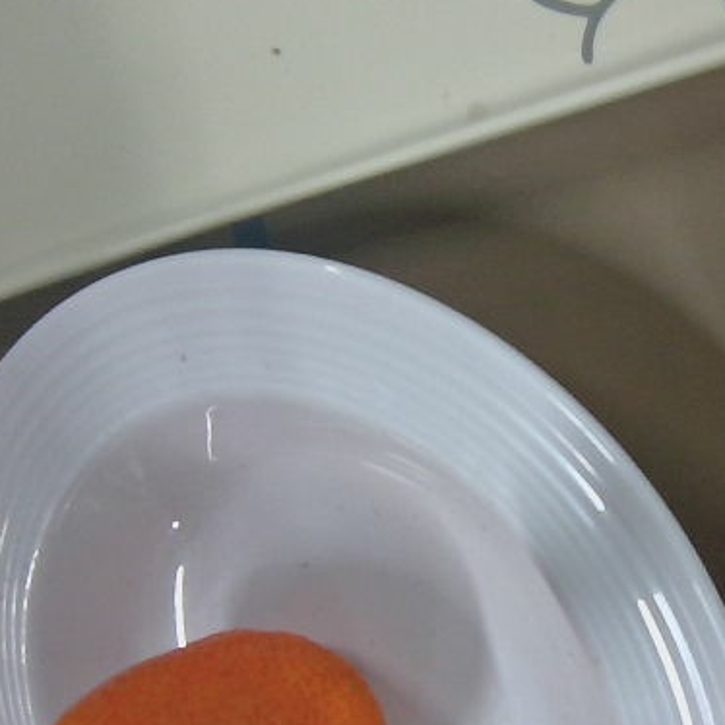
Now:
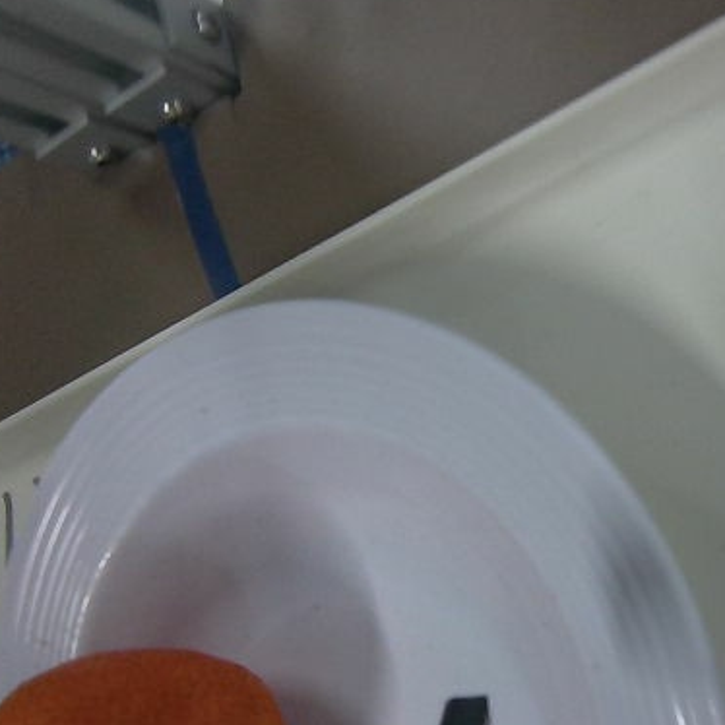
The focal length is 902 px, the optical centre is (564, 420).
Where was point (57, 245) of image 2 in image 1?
out of view
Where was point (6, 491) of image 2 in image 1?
out of view
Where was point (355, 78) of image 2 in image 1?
out of view
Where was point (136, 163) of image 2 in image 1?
out of view
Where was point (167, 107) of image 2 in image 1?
out of view
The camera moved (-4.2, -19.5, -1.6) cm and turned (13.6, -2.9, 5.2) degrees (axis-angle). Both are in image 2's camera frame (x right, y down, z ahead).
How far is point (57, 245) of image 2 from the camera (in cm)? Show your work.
In image 1: out of view, so can't triangulate
Depth ≈ 30.4 cm
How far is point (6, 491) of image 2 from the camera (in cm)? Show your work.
In image 1: out of view, so can't triangulate
Depth ≈ 30.6 cm
